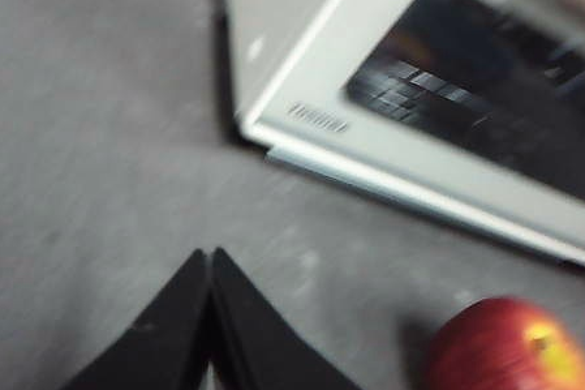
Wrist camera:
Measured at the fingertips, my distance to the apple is 23 centimetres.
